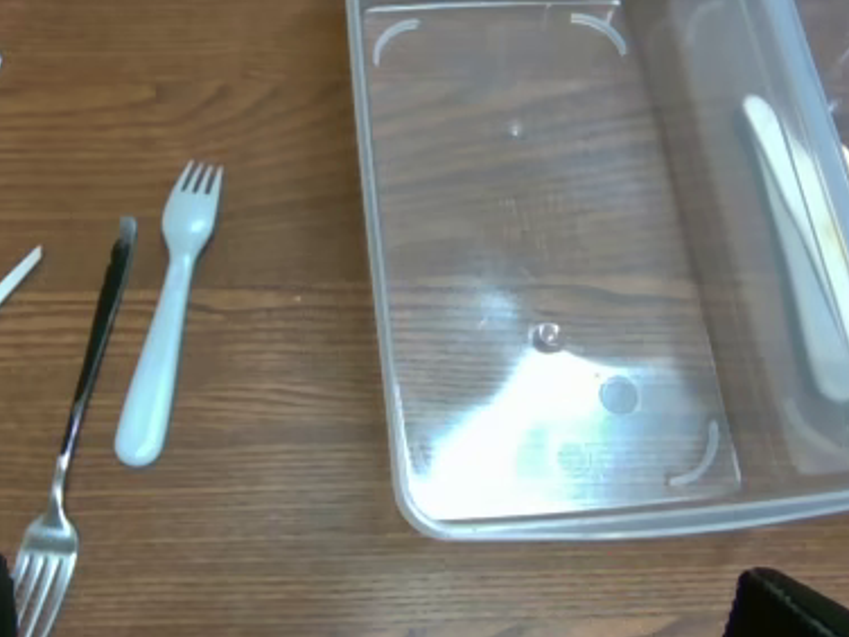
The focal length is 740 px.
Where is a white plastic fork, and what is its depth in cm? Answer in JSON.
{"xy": [188, 217], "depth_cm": 36.4}
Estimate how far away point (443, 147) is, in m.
0.394
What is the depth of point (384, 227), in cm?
37.7
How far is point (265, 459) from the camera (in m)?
0.334
